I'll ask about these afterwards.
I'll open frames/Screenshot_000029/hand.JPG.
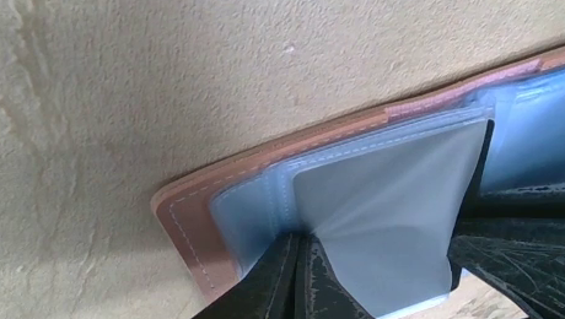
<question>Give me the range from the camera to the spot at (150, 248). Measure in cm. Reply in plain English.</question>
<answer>13.6 cm.</answer>
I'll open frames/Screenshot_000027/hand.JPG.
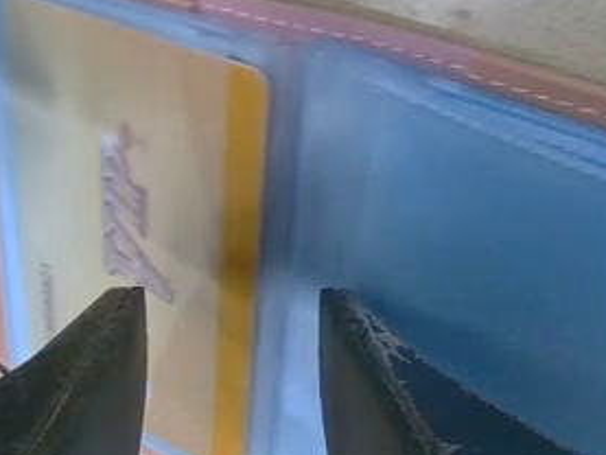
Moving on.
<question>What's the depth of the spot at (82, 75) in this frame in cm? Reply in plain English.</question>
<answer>Close to 16.4 cm.</answer>
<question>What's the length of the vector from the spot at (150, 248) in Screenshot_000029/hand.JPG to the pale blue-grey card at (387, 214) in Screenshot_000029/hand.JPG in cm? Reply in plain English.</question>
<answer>It comes to 6.5 cm.</answer>
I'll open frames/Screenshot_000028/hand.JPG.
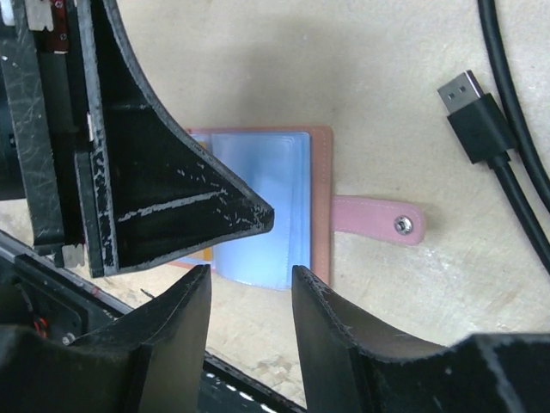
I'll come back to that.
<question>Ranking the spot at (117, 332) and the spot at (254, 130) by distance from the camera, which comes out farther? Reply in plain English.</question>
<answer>The spot at (254, 130) lies farther out.</answer>
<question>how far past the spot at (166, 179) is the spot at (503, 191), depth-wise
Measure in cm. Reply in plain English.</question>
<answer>Looks like 3.2 cm.</answer>
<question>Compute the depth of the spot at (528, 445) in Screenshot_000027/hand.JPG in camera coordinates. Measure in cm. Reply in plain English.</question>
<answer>Somewhere near 8.6 cm.</answer>
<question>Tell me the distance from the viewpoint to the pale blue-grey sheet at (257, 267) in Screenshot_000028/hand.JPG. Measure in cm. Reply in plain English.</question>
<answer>24.9 cm from the camera.</answer>
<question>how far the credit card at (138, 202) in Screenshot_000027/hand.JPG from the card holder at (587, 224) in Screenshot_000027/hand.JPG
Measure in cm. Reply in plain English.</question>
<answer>Approximately 8.0 cm.</answer>
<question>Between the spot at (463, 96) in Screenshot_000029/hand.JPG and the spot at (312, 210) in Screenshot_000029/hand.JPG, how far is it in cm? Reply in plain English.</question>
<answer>Around 4.9 cm.</answer>
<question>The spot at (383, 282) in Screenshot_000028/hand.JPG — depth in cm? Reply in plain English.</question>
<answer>About 22.1 cm.</answer>
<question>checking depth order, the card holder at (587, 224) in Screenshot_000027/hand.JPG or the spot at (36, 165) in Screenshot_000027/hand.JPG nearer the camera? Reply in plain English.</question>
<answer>The card holder at (587, 224) in Screenshot_000027/hand.JPG, it seems.</answer>
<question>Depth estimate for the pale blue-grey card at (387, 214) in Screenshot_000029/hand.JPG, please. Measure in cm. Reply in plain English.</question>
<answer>15.0 cm from the camera.</answer>
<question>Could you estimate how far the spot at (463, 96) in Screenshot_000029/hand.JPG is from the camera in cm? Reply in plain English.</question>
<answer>Depth: 13.1 cm.</answer>
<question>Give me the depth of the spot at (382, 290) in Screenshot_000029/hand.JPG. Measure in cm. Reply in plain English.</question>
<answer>17.6 cm.</answer>
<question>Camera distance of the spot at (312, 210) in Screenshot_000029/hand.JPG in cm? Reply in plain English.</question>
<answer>About 14.0 cm from the camera.</answer>
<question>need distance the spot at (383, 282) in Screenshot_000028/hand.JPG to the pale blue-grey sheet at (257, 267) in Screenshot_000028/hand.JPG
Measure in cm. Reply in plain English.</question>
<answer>Straight line: 8.1 cm.</answer>
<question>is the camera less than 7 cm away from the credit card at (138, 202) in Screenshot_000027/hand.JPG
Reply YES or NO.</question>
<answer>NO</answer>
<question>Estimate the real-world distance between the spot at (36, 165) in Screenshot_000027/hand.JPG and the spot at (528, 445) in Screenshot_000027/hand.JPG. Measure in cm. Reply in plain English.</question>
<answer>My estimate is 12.3 cm.</answer>
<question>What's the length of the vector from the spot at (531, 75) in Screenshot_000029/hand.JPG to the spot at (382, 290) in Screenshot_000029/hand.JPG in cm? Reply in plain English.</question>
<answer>~8.5 cm</answer>
